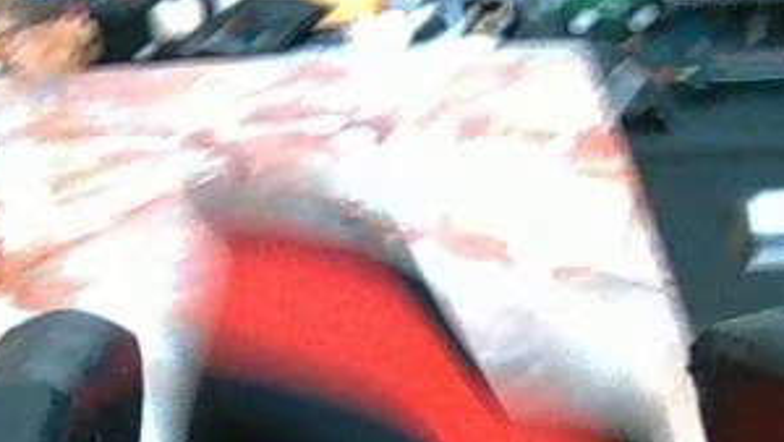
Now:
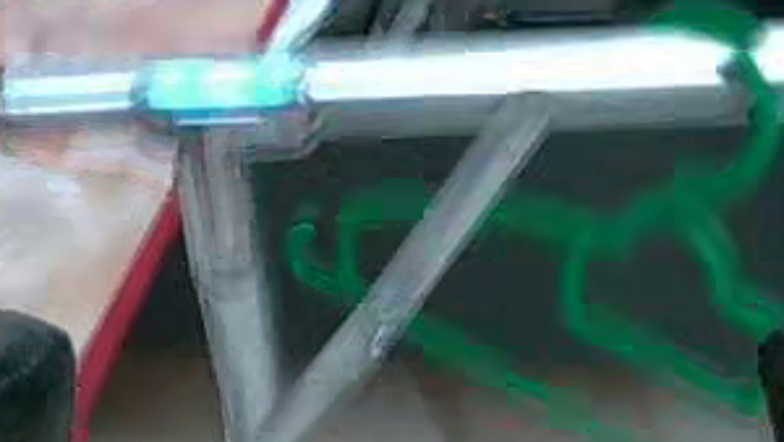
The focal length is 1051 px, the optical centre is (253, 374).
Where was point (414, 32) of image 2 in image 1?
[640, 104]
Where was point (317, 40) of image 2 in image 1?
hidden
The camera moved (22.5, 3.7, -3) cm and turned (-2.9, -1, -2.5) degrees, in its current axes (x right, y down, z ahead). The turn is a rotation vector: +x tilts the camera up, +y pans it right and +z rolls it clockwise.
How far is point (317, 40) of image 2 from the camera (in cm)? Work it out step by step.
Same point in image 1: hidden, so can't triangulate
Estimated depth ≈ 103.1 cm
